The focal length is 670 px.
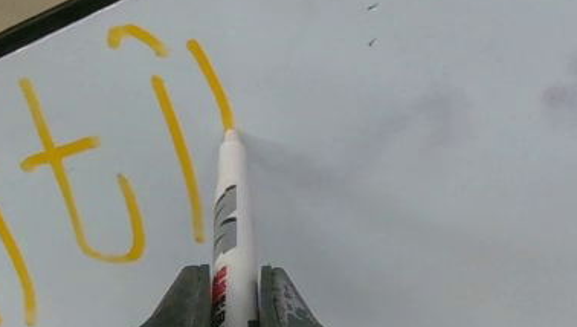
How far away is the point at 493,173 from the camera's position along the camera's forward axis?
21.3 centimetres

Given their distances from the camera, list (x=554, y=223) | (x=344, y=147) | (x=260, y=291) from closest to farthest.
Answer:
(x=260, y=291), (x=344, y=147), (x=554, y=223)

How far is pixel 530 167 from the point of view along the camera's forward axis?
0.702ft

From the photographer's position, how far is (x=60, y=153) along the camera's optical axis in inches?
7.42

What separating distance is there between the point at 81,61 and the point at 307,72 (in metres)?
0.063

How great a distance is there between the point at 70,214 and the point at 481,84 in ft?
0.424

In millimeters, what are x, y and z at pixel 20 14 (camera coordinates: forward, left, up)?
(403, 167, 93)

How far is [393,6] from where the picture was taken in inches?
7.44

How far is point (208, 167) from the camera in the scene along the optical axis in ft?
0.649

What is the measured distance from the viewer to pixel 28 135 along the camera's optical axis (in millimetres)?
185

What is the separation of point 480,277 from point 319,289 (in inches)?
2.15

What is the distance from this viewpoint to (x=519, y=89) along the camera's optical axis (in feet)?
0.669

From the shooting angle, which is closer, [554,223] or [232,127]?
[232,127]

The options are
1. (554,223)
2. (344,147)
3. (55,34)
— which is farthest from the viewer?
(554,223)

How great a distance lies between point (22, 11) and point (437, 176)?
0.997 feet

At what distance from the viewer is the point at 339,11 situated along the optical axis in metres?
0.187

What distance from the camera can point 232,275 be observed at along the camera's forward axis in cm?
12.5

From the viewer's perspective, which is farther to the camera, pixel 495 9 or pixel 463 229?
pixel 463 229

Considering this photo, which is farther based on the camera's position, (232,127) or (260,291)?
(232,127)

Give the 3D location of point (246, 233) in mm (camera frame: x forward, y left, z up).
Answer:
(147, 10, -15)

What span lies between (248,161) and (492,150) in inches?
3.00

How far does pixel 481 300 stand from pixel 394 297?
0.031m

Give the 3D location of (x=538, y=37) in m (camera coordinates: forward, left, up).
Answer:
(0.199, -0.073, 0.037)
